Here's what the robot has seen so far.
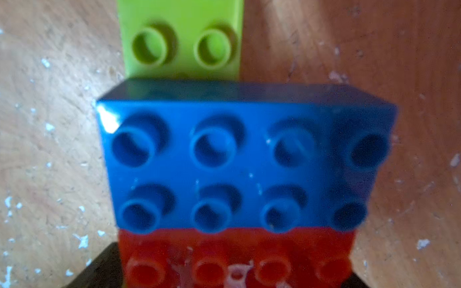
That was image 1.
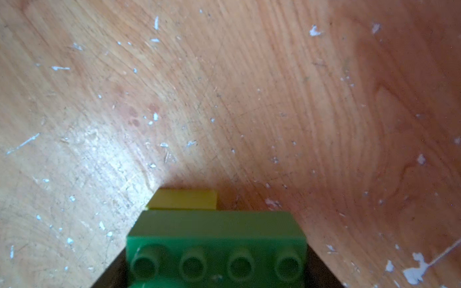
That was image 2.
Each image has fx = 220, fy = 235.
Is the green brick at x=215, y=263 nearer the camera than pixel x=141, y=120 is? yes
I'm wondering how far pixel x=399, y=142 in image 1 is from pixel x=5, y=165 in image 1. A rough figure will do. 171 mm
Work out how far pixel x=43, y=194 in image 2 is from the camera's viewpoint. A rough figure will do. 118 mm
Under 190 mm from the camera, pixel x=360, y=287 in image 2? yes
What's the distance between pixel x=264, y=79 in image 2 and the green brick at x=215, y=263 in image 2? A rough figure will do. 76 mm
